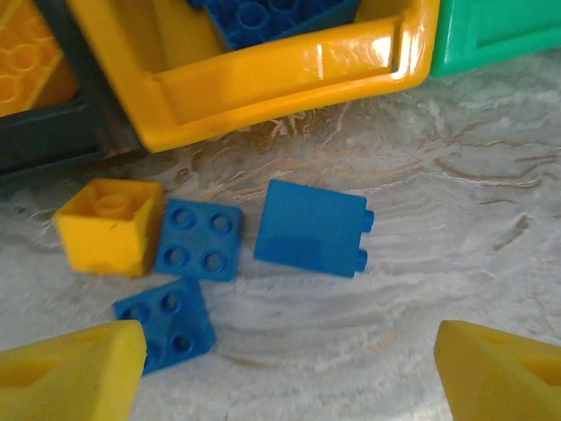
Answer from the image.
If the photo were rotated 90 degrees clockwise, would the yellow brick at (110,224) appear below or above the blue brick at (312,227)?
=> Above
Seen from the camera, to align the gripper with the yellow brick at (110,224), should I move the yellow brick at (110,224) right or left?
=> Right
